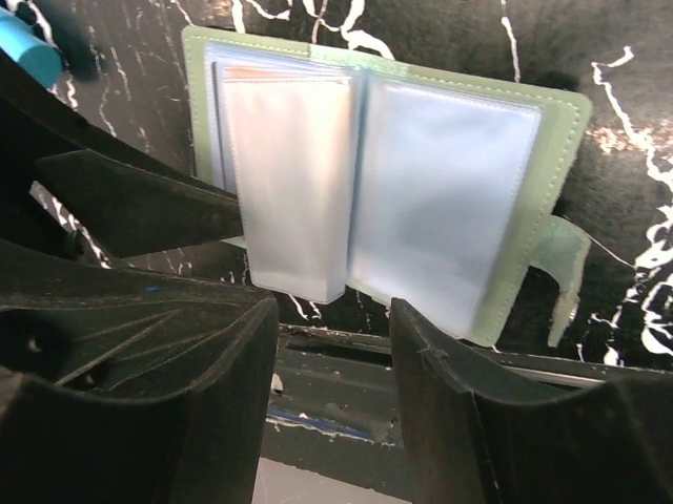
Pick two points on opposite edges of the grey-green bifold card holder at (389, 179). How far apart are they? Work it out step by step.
Real size ≈ 17.2 cm
Opposite edges: (196, 156), (576, 228)
Size in pixels = √((576 − 196)² + (228 − 156)²) = 387 px
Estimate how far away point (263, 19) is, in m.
0.163
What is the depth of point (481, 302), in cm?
17.2
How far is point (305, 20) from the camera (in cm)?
15.7
